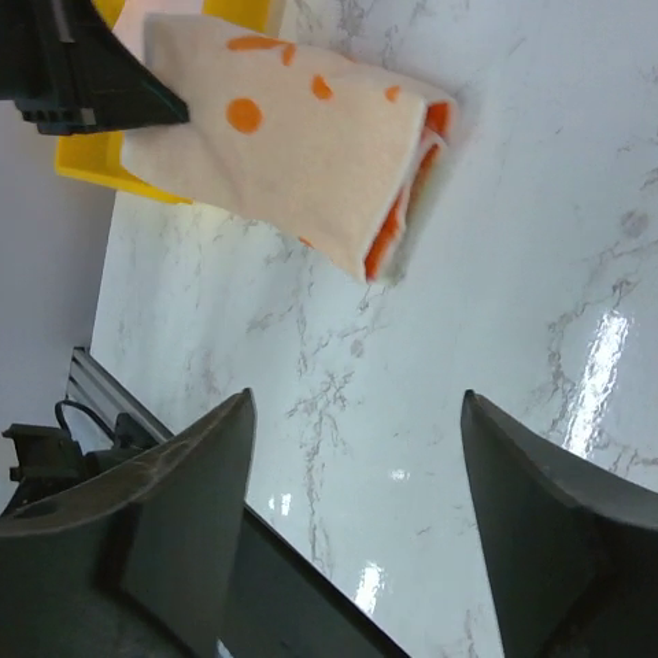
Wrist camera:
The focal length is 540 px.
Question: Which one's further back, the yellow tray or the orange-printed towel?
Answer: the yellow tray

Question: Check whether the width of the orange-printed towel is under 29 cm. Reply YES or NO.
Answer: YES

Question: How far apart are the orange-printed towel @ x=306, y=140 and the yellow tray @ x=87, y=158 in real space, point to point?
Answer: 48.6 cm

